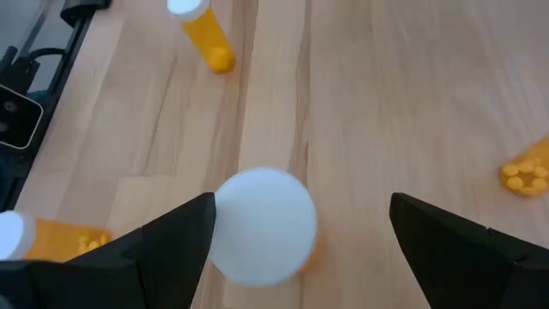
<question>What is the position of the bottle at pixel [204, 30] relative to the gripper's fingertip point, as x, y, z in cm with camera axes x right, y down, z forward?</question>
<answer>-5.8, -10.3, 7.8</answer>
